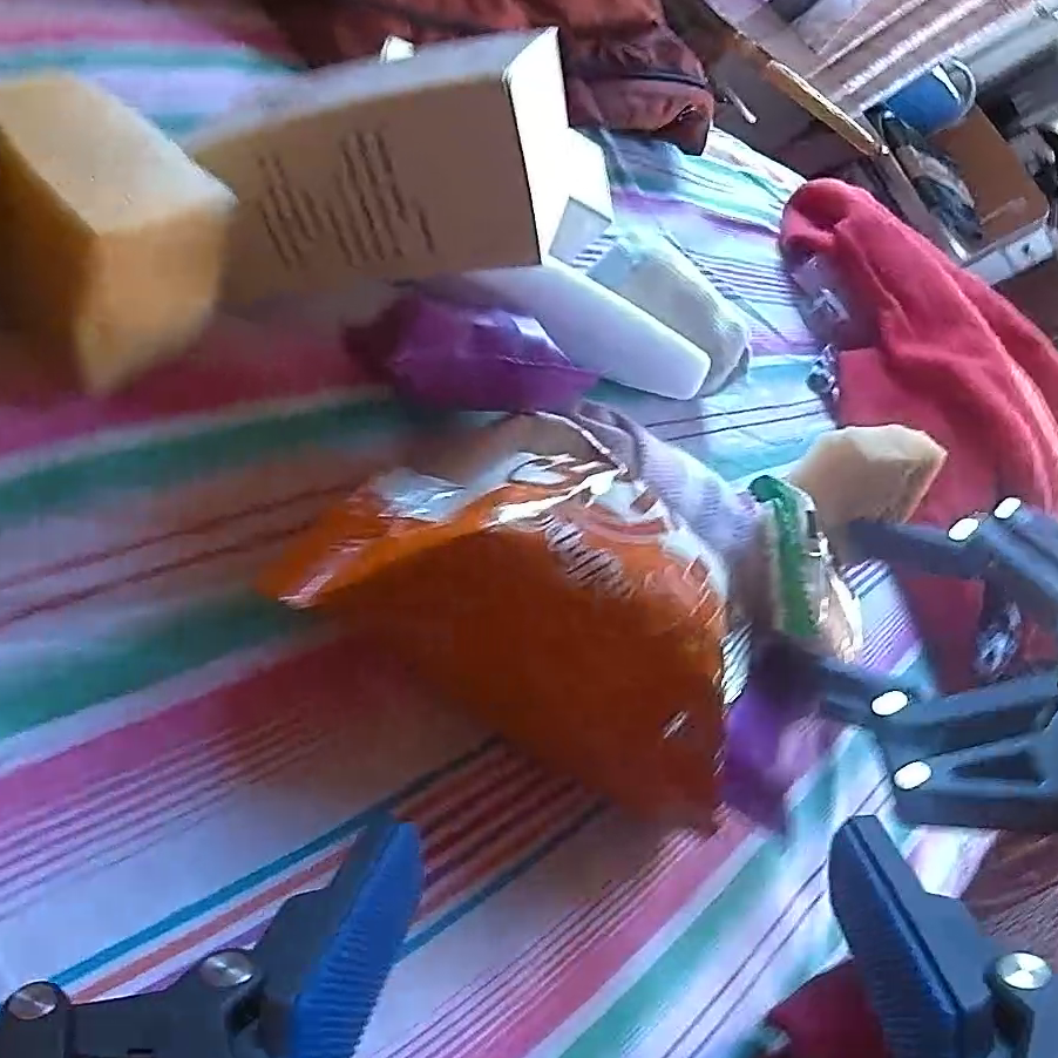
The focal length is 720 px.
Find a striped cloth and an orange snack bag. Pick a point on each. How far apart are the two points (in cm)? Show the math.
Striped cloth: pixel (9, 728), depth ≈ 10.3 cm
Orange snack bag: pixel (537, 585), depth ≈ 14.5 cm
Difference across the image ≈ 10.7 cm
Depth difference = 14.5 − 10.3 = 4.2 cm
Straight-line distance = √(difference across the image² + depth difference²) = √(10.7² + 4.2²) = 11.5 cm
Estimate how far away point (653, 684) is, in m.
0.157
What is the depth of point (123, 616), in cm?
12.8
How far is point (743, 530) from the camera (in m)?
0.224
